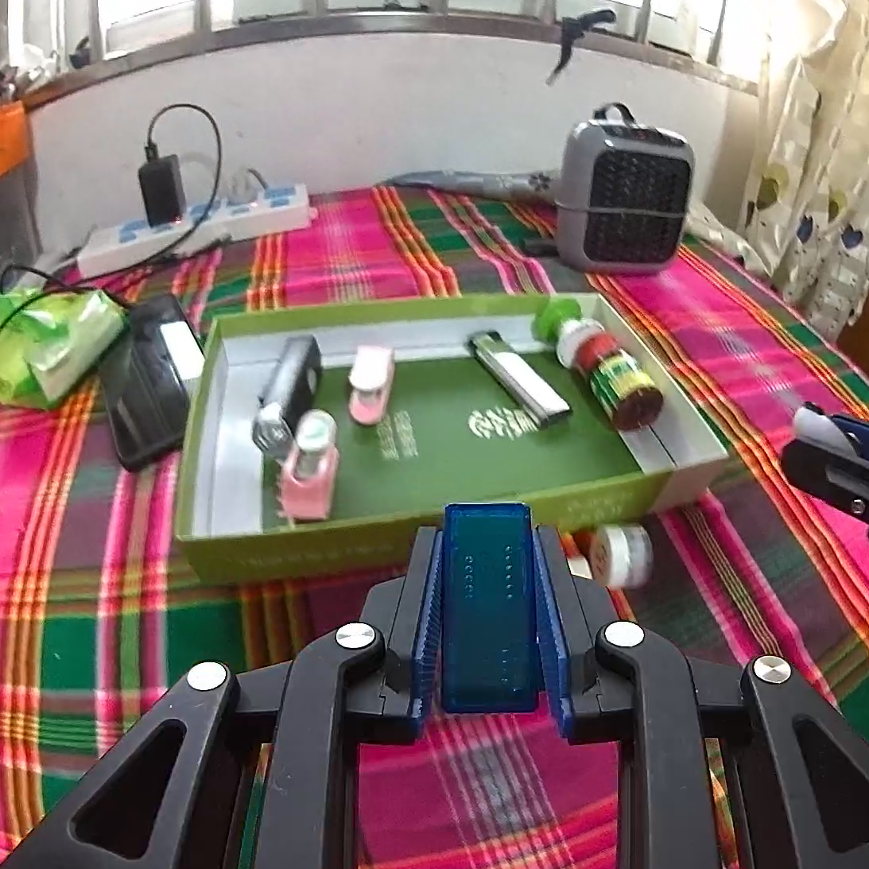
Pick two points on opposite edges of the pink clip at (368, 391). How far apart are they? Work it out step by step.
Physical size ≈ 4.3 cm
Endpoints: (361, 425), (378, 345)
Size in pixels = sqrt((378 - 361)^2 + (425 - 345)^2) = 82 px
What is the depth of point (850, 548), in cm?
21.2
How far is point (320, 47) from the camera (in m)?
0.406
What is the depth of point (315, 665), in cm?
6.7
